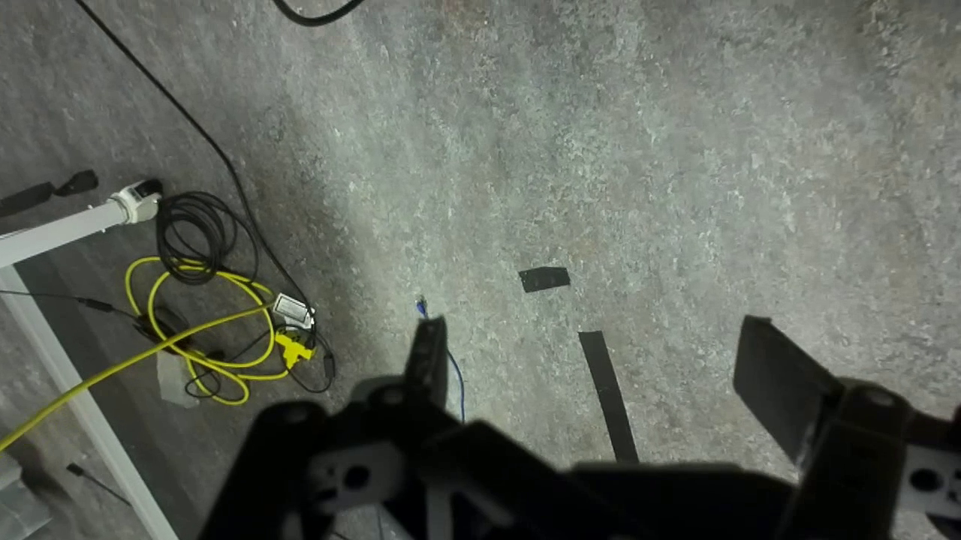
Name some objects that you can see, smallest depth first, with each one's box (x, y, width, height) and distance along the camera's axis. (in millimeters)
- black tape strip: [519, 267, 52, 25], 1126 mm
- black tape strip: [578, 331, 62, 133], 1144 mm
- black coiled cable: [155, 191, 104, 94], 1394 mm
- white metal frame: [0, 194, 177, 346], 1929 mm

